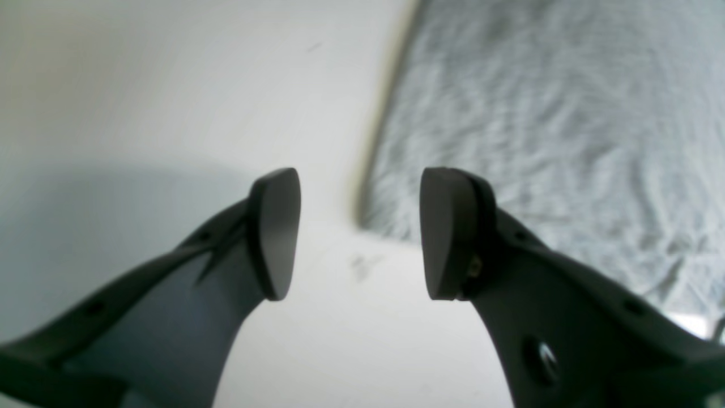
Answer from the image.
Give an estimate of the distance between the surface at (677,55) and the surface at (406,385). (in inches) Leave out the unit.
10.7
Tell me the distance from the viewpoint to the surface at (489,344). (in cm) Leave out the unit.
14.7
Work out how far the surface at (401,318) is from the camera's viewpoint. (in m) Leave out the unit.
0.134
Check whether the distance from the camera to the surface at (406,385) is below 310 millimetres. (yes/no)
Yes.
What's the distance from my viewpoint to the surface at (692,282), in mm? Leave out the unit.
199
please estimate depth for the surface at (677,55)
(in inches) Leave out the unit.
8.0
